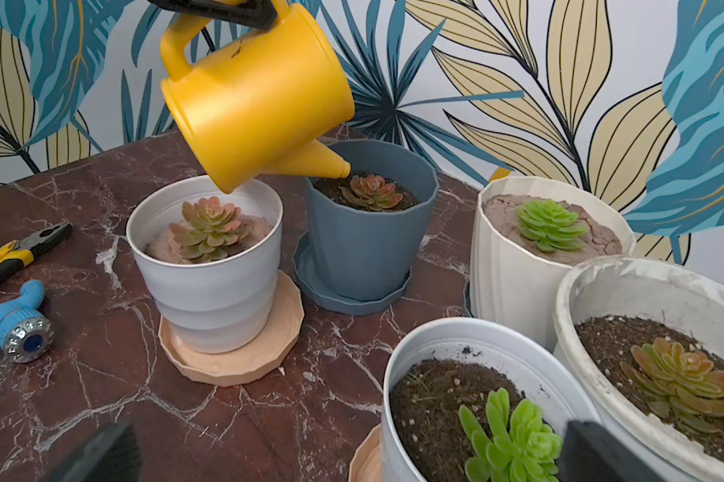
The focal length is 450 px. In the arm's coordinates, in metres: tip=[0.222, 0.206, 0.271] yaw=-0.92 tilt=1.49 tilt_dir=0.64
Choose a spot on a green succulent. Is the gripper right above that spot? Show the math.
Green succulent: pixel (552, 224)
Spot straight below the gripper: below the image
Error right in the image ≈ 0.195 m
Error up in the image ≈ 0.280 m
Image right, in the arm's axes = (cos(yaw), sin(yaw)) = (cos(-0.92), sin(-0.92)) = (0.606, -0.796)
Image up, in the arm's axes = (-sin(yaw), cos(yaw)) = (0.796, 0.606)
Move = error right * image right + error up * image up = 0.195 * (0.606, -0.796) + 0.280 * (0.796, 0.606) = (0.341, 0.014) m
Target = tip + move = (0.222, 0.206) + (0.341, 0.014) = (0.563, 0.220) m
Length of the move = sqrt(0.341^2 + 0.014^2) = 0.341 m
Lined up (within 0.02 m)? 0.341 >= 0.02, so no
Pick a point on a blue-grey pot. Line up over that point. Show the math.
Blue-grey pot: pixel (365, 243)
Spot straight below the gripper: below the image
Error right in the image ≈ 0.027 m
Error up in the image ≈ 0.276 m
Image right, in the arm's axes = (cos(yaw), sin(yaw)) = (cos(-0.92), sin(-0.92)) = (0.606, -0.796)
Image up, in the arm's axes = (-sin(yaw), cos(yaw)) = (0.796, 0.606)
Move = error right * image right + error up * image up = 0.027 * (0.606, -0.796) + 0.276 * (0.796, 0.606) = (0.236, 0.146) m
Target = tip + move = (0.222, 0.206) + (0.236, 0.146) = (0.458, 0.352) m
Length of the move = sqrt(0.236^2 + 0.146^2) = 0.278 m
Lined up before moving (within 0.02 m)? 0.278 >= 0.02, so no
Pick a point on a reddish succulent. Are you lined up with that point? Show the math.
Reddish succulent: pixel (369, 193)
Spot straight below the gripper: below the image
Error right in the image ≈ 0.031 m
Error up in the image ≈ 0.332 m
Image right, in the arm's axes = (cos(yaw), sin(yaw)) = (cos(-0.92), sin(-0.92)) = (0.606, -0.796)
Image up, in the arm's axes = (-sin(yaw), cos(yaw)) = (0.796, 0.606)
Move = error right * image right + error up * image up = 0.031 * (0.606, -0.796) + 0.332 * (0.796, 0.606) = (0.283, 0.177) m
Target = tip + move = (0.222, 0.206) + (0.283, 0.177) = (0.505, 0.383) m
Length of the move = sqrt(0.283^2 + 0.177^2) = 0.334 m
Lined up (within 0.02 m)? 0.334 >= 0.02, so no
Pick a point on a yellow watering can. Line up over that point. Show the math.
Yellow watering can: pixel (254, 104)
Spot straight below the gripper: below the image
Error right in the image ≈ -0.065 m
Error up in the image ≈ 0.238 m
Image right, in the arm's axes = (cos(yaw), sin(yaw)) = (cos(-0.92), sin(-0.92)) = (0.606, -0.796)
Image up, in the arm's axes = (-sin(yaw), cos(yaw)) = (0.796, 0.606)
Move = error right * image right + error up * image up = -0.065 * (0.606, -0.796) + 0.238 * (0.796, 0.606) = (0.150, 0.196) m
Target = tip + move = (0.222, 0.206) + (0.150, 0.196) = (0.372, 0.402) m
Length of the move = sqrt(0.150^2 + 0.196^2) = 0.247 m
Lined up before moving (within 0.02 m)? 0.247 >= 0.02, so no
